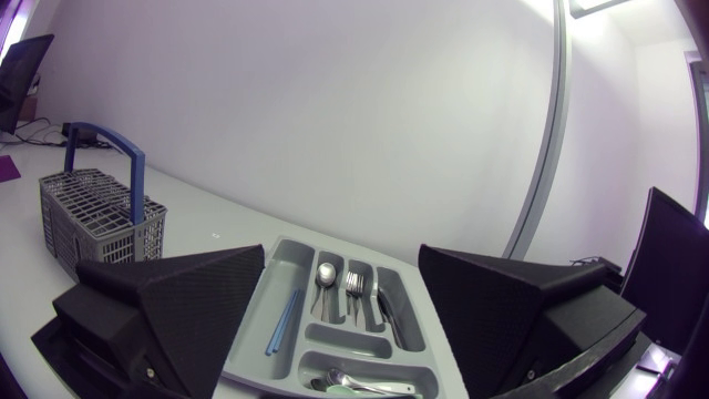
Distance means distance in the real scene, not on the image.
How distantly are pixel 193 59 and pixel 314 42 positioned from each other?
44.9 centimetres

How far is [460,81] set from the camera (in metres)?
0.738

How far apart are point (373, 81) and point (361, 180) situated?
0.316 meters

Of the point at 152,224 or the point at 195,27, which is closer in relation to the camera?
the point at 152,224

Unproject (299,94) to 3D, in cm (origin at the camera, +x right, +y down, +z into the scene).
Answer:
(-13.9, -28.8, 74.2)

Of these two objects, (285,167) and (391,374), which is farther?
(285,167)

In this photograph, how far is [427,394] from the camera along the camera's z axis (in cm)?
24.0

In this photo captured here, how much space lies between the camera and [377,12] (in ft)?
2.270

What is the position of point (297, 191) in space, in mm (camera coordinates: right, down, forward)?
(-150, 14, 797)

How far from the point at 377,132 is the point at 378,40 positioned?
1.014ft

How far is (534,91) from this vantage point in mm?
737

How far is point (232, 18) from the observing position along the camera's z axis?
68.2 centimetres

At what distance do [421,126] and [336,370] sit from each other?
0.710 meters

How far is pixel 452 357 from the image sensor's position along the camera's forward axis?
350 millimetres

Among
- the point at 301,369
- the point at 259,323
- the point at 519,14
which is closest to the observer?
the point at 301,369

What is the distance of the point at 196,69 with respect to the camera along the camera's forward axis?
28.12 inches

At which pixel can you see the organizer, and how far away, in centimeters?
(290,290), 43.7 centimeters

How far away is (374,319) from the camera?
38.7 centimetres

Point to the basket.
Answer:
[103, 216]
